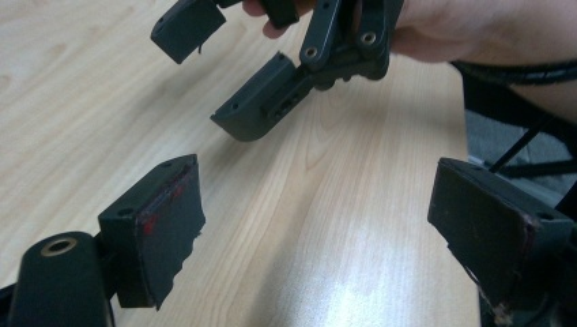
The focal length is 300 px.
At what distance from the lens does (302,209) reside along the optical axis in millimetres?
195

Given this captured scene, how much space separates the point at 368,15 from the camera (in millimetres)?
118

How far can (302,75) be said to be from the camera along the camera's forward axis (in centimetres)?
12.4

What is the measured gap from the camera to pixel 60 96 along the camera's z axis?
0.687 ft

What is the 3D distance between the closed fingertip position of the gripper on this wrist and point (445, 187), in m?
0.045

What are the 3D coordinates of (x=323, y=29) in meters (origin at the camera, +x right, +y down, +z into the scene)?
(0.014, -0.055, 0.121)

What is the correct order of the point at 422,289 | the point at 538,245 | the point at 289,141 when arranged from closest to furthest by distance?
the point at 538,245 < the point at 422,289 < the point at 289,141

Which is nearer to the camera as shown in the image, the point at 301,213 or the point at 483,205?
the point at 483,205

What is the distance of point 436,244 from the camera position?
19.9 cm

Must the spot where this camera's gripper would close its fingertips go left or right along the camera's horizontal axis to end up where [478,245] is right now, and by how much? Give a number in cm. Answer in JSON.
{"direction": "right", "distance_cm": 4.1}

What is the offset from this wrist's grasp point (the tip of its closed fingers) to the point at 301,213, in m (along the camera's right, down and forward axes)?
(-0.001, 0.025, 0.079)

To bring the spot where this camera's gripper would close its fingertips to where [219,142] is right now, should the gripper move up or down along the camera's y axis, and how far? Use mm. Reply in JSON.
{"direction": "up", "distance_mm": 23}

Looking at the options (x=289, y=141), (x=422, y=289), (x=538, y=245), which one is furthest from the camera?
(x=289, y=141)

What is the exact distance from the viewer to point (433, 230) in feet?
0.673

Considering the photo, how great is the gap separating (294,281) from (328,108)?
0.155 metres

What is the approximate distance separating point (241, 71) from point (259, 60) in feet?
0.085

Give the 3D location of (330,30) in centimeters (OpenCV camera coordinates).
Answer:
(1.7, -5.4, 12.0)

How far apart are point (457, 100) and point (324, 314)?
272 mm

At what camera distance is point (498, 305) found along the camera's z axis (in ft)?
0.230

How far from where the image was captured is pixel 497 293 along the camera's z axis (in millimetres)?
70

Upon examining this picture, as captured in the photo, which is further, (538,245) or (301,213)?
(301,213)

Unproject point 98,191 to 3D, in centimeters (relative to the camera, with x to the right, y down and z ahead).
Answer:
(-11.2, 1.6, 17.3)

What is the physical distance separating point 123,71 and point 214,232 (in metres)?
0.160

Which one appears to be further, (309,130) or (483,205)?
(309,130)

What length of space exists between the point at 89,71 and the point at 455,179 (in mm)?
261

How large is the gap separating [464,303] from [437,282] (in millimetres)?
18

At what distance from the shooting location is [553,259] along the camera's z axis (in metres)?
0.063
